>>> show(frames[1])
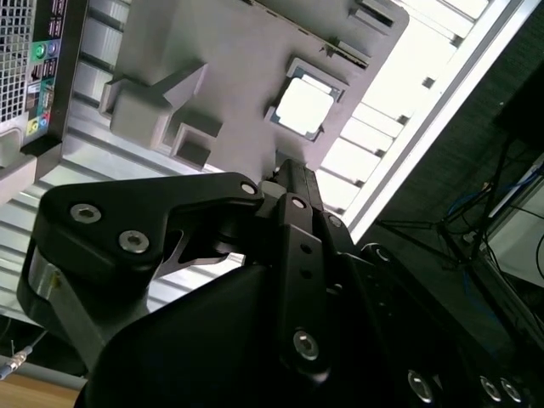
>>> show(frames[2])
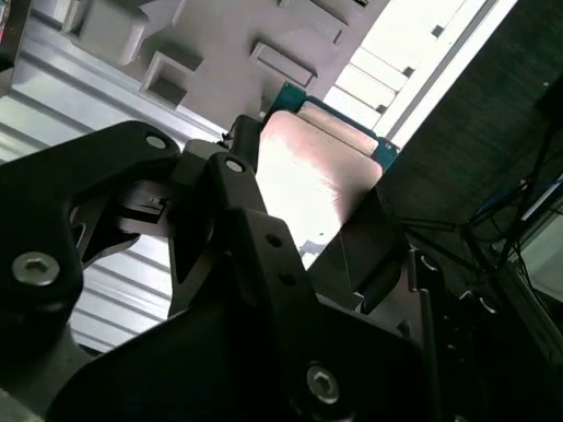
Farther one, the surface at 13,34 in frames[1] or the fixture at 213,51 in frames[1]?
the fixture at 213,51 in frames[1]
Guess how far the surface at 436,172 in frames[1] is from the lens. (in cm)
126.6 centimeters
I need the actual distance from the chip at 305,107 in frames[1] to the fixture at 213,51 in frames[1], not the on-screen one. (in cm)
9.6 centimeters
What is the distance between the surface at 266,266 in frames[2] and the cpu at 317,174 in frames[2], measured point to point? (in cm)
7.4 centimeters
